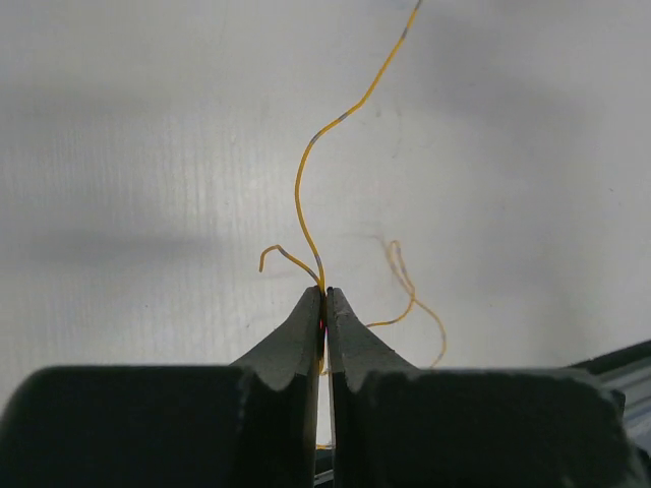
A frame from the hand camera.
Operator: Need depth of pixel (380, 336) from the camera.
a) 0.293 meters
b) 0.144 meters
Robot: a
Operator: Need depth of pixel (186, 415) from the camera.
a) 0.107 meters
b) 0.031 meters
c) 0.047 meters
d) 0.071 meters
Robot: b
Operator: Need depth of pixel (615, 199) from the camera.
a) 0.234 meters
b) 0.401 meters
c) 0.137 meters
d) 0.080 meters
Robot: b
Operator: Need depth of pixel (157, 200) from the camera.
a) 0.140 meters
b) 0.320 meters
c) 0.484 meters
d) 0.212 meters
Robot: d
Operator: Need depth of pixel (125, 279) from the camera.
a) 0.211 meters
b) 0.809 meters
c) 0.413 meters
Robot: a
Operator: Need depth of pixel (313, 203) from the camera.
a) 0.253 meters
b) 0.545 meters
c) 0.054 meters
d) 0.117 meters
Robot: a
